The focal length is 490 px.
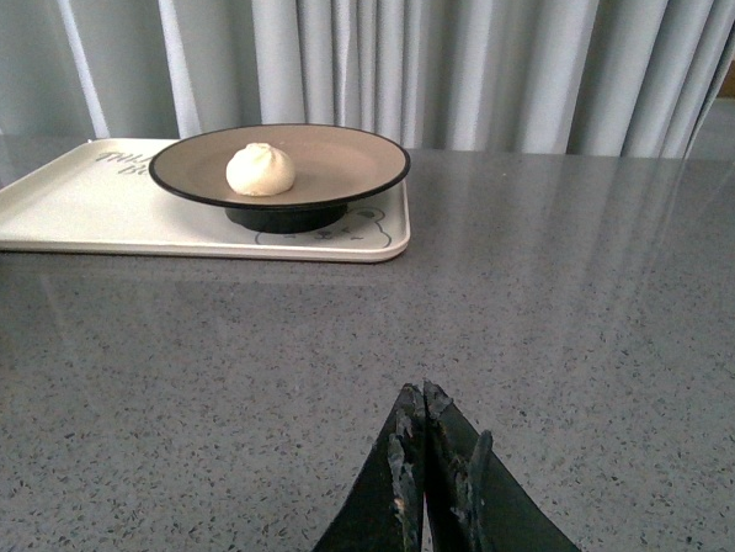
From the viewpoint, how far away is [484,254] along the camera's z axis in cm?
40.8

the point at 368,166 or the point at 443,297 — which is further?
the point at 368,166

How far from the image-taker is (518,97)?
660 millimetres

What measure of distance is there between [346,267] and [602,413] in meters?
0.205

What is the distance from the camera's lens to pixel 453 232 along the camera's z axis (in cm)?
44.4

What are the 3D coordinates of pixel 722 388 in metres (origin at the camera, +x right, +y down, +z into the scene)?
(0.202, 0.064, 0.274)

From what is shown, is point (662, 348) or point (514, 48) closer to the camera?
point (662, 348)

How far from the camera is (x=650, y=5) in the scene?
559 mm

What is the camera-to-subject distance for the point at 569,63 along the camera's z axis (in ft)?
1.974

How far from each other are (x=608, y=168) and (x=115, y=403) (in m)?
0.608

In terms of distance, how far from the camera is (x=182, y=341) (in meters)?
0.300

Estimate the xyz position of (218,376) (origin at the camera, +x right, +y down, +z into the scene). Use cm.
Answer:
(-8.4, 5.7, 27.5)

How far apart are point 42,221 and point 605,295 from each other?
48.0 centimetres

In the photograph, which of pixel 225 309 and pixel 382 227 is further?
pixel 382 227

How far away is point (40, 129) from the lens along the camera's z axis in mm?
701

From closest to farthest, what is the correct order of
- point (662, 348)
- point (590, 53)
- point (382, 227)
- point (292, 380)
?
point (292, 380)
point (662, 348)
point (382, 227)
point (590, 53)

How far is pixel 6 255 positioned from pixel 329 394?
30.9 centimetres

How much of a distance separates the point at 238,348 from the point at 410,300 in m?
0.122

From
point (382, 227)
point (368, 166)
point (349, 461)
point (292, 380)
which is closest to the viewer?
point (349, 461)

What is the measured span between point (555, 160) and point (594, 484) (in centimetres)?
51.4

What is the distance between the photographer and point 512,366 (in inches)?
11.32

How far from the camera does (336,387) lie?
0.268 meters

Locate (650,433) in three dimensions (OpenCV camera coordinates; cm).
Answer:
(14.4, 8.0, 24.5)
